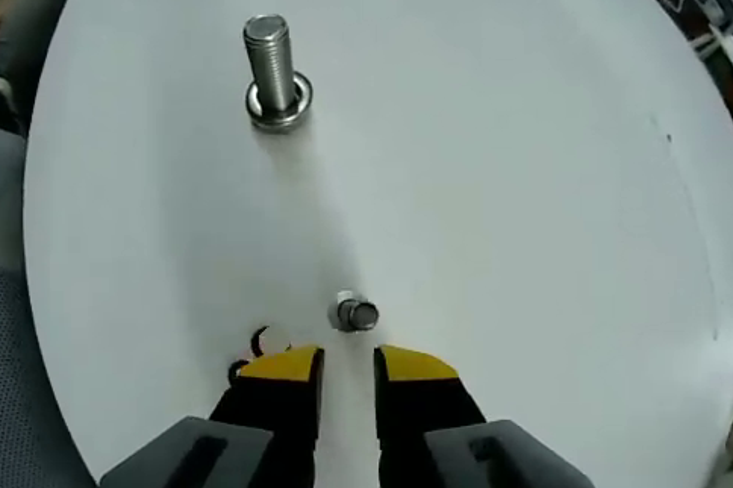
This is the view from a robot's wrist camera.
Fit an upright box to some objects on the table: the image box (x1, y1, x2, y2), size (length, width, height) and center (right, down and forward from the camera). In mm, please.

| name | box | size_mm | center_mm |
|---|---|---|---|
| small metal bolt | [244, 15, 297, 112] | [18, 16, 65] | [-42, -76, 131] |
| large silver bolt | [244, 15, 312, 133] | [34, 27, 65] | [-41, -74, 130] |

